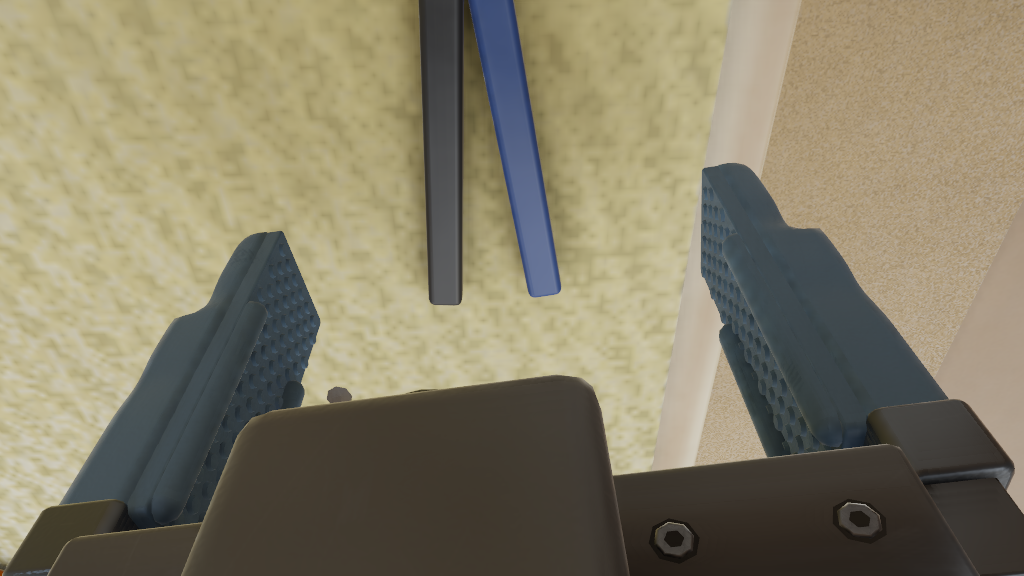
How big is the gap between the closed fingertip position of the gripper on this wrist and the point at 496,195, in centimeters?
3.5

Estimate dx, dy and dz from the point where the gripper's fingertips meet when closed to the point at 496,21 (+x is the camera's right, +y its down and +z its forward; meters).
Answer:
(0.000, -0.051, -0.007)

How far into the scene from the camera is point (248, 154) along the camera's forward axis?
180 millimetres

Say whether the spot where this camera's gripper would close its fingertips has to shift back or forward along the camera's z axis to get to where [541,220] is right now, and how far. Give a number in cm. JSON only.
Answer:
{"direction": "forward", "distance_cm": 2.4}

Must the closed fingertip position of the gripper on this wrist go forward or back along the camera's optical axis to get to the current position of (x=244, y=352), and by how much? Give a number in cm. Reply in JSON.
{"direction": "back", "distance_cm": 3.6}

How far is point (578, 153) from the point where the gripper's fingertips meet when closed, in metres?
0.042

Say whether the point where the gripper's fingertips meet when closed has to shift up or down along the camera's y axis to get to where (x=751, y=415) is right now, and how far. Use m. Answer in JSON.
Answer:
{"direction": "down", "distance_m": 0.032}

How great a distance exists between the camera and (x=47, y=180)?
18.3 cm

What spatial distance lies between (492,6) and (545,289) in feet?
0.263

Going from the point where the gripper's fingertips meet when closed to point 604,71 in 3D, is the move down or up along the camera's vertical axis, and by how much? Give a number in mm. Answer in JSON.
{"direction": "up", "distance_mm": 46}

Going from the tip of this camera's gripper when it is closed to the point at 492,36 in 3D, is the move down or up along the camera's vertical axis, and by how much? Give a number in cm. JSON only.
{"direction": "up", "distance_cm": 4.9}

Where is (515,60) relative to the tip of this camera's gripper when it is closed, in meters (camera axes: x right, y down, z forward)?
(0.004, -0.044, -0.001)

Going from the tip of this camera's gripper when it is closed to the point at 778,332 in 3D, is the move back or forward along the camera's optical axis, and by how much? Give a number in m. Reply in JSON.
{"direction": "back", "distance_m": 0.056}

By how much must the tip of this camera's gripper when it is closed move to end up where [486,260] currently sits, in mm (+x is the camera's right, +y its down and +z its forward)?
(-4, 1, 44)

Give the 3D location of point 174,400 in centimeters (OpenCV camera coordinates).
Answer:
(-5.5, 1.8, 11.0)

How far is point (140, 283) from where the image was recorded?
0.204 meters

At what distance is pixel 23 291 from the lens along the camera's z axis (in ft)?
0.673

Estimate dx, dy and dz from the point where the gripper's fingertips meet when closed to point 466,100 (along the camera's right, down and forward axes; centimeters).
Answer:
(-0.8, -3.9, 1.4)
